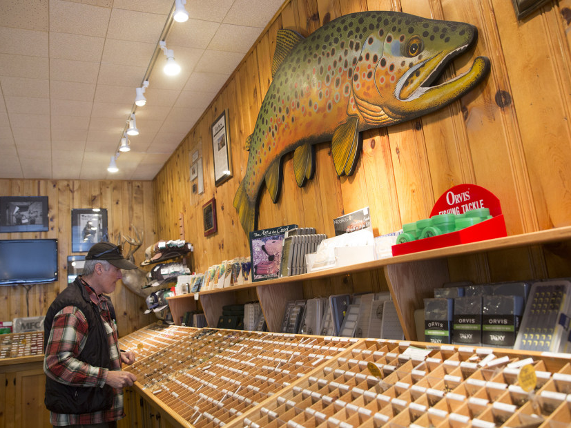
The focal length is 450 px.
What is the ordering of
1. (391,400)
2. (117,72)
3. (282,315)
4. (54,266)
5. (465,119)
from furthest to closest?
(54,266)
(117,72)
(282,315)
(465,119)
(391,400)

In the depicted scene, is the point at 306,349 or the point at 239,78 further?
the point at 239,78

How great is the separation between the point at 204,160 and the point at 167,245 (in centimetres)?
128

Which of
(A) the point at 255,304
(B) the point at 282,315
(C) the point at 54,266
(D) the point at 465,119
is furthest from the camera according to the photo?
(C) the point at 54,266

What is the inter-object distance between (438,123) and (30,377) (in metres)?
4.81

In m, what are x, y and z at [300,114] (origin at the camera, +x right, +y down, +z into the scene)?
(0.10, -0.63, 2.89)

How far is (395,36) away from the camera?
2064 millimetres

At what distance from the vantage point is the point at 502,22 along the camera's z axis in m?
1.63

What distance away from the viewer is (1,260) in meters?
6.50

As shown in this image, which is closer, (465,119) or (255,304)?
(465,119)

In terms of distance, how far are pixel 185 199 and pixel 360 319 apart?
4.14 metres

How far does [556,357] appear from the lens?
107 centimetres

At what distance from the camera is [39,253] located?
22.0 ft

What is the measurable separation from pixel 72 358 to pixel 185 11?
214 centimetres

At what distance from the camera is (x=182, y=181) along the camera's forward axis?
6.00 m

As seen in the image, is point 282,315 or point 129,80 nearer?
point 282,315

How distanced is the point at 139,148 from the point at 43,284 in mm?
2566

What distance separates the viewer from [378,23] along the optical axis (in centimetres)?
217

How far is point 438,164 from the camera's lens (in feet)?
6.40

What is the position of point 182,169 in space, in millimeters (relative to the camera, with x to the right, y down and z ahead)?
(-1356, -588, 5997)

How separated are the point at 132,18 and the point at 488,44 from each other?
8.39 feet

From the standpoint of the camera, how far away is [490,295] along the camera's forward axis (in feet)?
4.75

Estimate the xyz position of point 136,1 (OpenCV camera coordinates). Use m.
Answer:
(-1.00, -1.43, 3.07)
